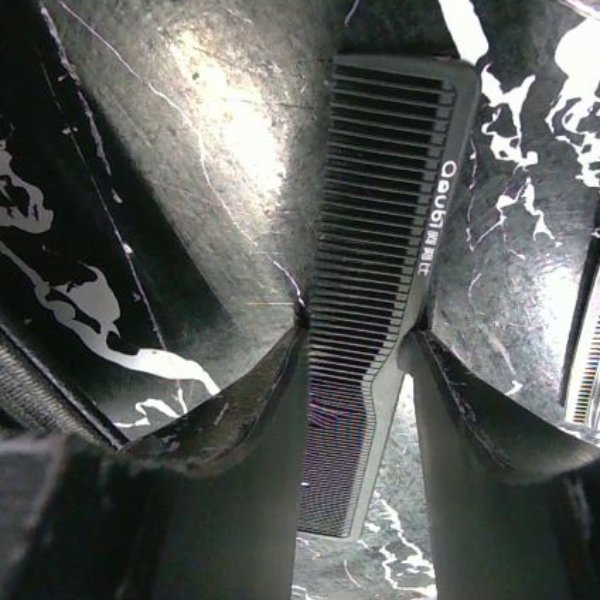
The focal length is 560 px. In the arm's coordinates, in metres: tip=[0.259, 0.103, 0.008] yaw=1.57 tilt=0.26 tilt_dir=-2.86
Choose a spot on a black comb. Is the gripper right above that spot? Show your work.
Black comb: at (401, 111)
Where the gripper would land: (361, 340)
Gap right in the image ≈ 0.009 m
Gap up in the image ≈ 0.064 m
Image right, in the arm's axes = (cos(yaw), sin(yaw)) = (cos(1.57), sin(1.57)) = (0.001, 1.000)
Image up, in the arm's axes = (-sin(yaw), cos(yaw)) = (-1.000, 0.001)
Move = gap right · image right + gap up · image up = 0.009 · (0.001, 1.000) + 0.064 · (-1.000, 0.001) = (-0.064, 0.009) m
Target = tip + move = (0.259, 0.103) + (-0.064, 0.009) = (0.195, 0.112) m
Length of the move = √((-0.064)² + 0.009²) = 0.065 m
Lined up (within 0.02 m)? 0.065 ≥ 0.02, so no
